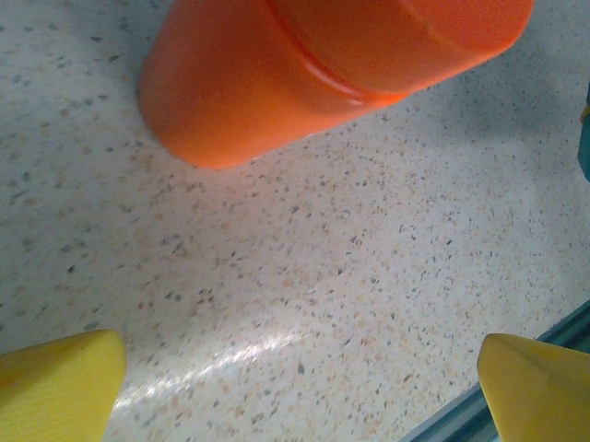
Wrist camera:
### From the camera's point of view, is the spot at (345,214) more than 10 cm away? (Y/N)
Y

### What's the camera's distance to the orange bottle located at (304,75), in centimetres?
6.6 cm from the camera.

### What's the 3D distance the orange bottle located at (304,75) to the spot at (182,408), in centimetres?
Estimated: 12.7 cm.

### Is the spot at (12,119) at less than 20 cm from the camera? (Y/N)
Y

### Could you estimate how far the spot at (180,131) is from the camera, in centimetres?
The camera is 11.4 cm from the spot at (180,131).

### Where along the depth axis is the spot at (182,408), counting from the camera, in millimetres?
Approximately 134 mm.

